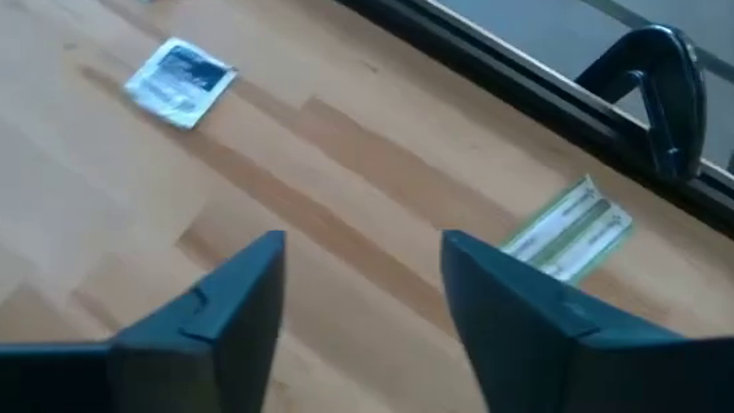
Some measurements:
Want the white packet @ (180,78) closer to the image centre? Push it from which side, left or right?
Answer: left
To slide the strip @ (566,223) to the nearest side edge of the photo, which way should it move, right or left?
Answer: right
Would the strip @ (566,223) have to move rightward in the picture to reach its centre?
Answer: no
